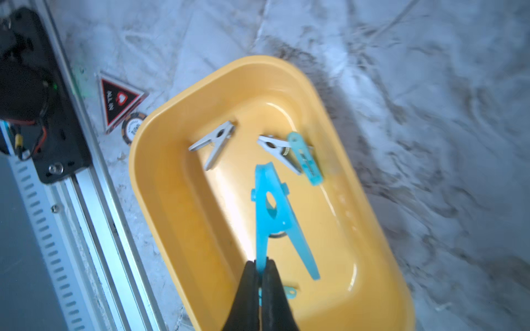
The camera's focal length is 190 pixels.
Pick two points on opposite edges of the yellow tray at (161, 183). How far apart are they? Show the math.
True size ~ 16.6 cm
Edge pixels: (167, 267), (358, 180)
Size in pixels = sqrt((358 - 167)**2 + (267 - 180)**2) = 210 px
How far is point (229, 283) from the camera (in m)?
0.210
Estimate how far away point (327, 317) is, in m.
0.196
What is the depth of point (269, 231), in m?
0.080
